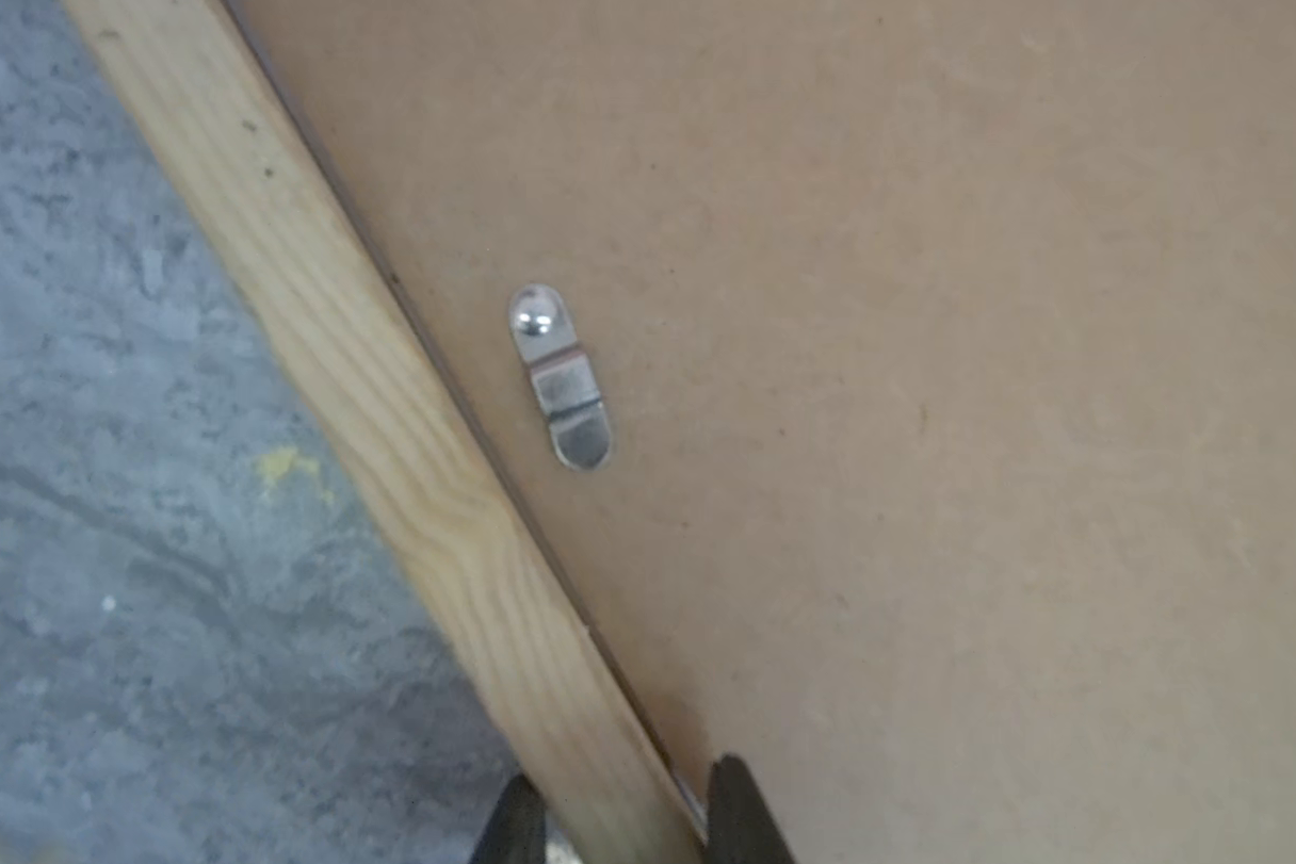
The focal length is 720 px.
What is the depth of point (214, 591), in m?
0.102
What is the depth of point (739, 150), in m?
0.102
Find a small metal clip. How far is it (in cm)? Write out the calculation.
Position in the image: (541, 326)
Opposite edges: (527, 285), (595, 468)
Size in pixels = √((595 - 527)² + (468 - 285)²) = 195 px
Physical size ≈ 2.6 cm
Distance = focal length · physical size / size in pixels = 720 · 2.6 / 195 = 9.6 cm
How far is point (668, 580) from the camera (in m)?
0.105
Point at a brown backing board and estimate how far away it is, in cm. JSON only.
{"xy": [1060, 121], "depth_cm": 10.7}
